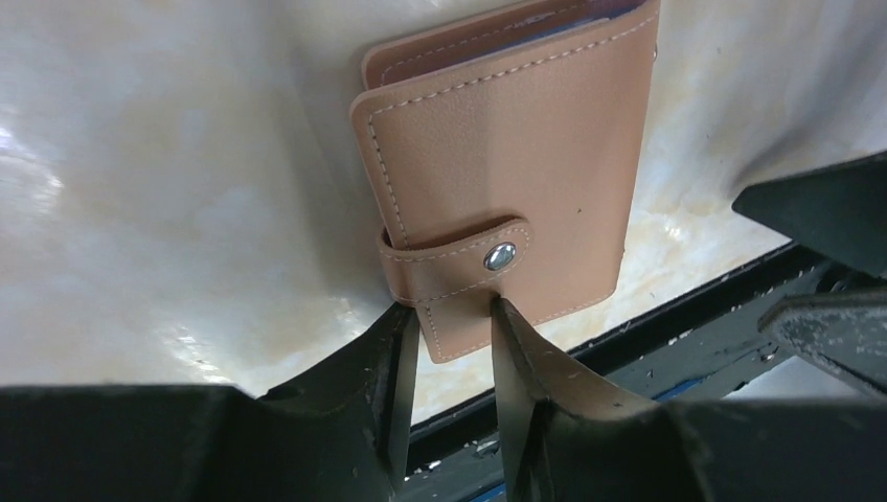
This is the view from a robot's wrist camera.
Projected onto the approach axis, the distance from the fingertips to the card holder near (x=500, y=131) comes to 0.2 inches.
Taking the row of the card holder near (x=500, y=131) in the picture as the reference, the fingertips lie below it.
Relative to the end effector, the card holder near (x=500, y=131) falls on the right.
